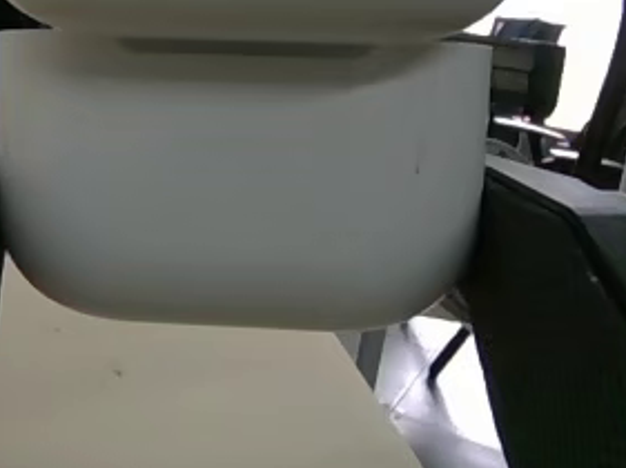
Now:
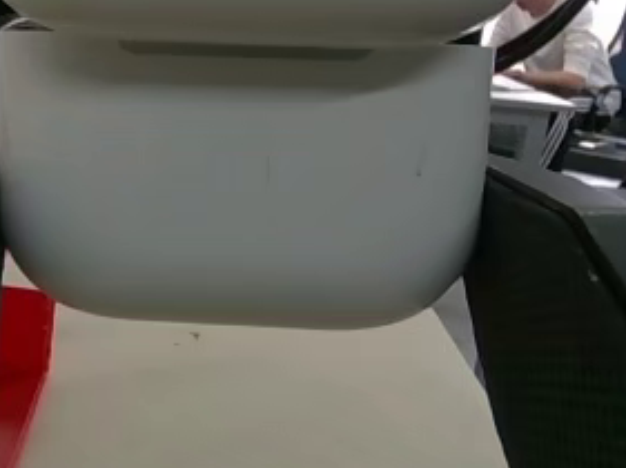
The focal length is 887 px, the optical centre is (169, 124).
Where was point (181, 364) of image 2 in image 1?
[97, 401]
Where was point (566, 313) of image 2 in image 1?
on the gripper
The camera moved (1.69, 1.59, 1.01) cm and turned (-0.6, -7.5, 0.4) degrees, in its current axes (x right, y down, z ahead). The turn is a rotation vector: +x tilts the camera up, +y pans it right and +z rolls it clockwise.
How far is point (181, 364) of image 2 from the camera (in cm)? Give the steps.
Same point in image 1: (97, 401)
Lens distortion: small
Without the rotation = (97, 401) rotated by (0.6, 7.5, -0.4) degrees = (215, 390)
Disparity in x = 215 - 181 = 34 px
Pixels from centre = 215 - 169 = 46 px
Depth = (focal length * move right - pixels from centre * move ahead) / disparity = (887 * 1.69 - 46 * 1.01) / 34 = (1499.03 - 46.46) / 34 = 1452.57 / 34 = 42.7 cm
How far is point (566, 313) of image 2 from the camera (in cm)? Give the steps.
Same point in image 1: it moves with the camera, so can't triangulate
Depth by eye: about 7.3 cm
